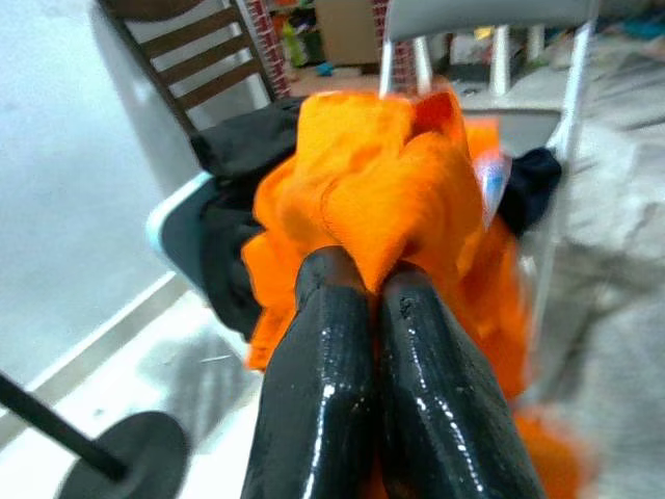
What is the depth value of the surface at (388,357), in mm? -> 64
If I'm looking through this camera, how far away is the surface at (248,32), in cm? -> 129.6
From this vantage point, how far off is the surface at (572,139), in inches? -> 32.2
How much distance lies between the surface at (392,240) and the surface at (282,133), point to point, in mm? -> 410
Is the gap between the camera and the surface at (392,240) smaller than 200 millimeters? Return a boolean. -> True
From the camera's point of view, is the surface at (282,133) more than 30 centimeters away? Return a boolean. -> True
